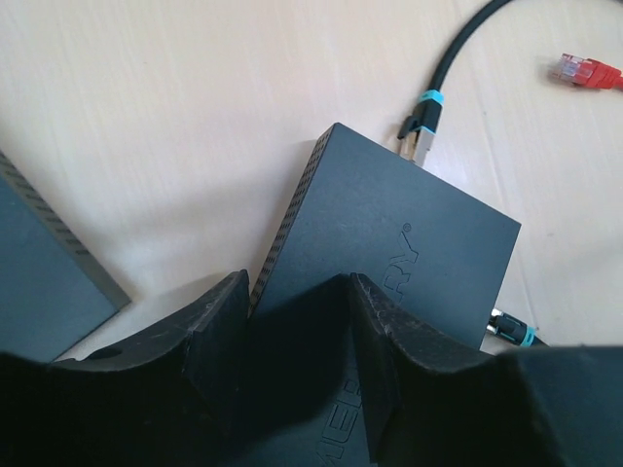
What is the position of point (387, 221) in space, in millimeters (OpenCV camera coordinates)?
(28, -7, 146)

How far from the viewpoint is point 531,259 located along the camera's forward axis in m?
0.21

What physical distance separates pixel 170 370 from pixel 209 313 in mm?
30

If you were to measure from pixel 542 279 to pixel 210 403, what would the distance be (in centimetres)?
19.2

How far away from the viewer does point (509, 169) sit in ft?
0.68

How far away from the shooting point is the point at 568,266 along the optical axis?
21.6 centimetres

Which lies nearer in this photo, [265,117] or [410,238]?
[410,238]

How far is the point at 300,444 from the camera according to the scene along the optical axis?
0.14 meters

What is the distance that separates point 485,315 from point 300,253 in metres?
0.08

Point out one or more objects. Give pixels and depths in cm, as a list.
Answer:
- pale wooden desk (147, 117): 15.5 cm
- dark grey flat box (39, 273): 12.2 cm

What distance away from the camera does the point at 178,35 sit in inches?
6.29

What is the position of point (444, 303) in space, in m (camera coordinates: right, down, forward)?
(0.052, 0.026, 0.152)

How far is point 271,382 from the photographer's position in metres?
0.13

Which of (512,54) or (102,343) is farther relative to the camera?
(512,54)

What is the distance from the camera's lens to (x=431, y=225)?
15.1 centimetres

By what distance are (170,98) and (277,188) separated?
5.8 centimetres

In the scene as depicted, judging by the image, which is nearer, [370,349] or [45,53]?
[370,349]

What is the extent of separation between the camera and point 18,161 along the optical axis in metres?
0.14
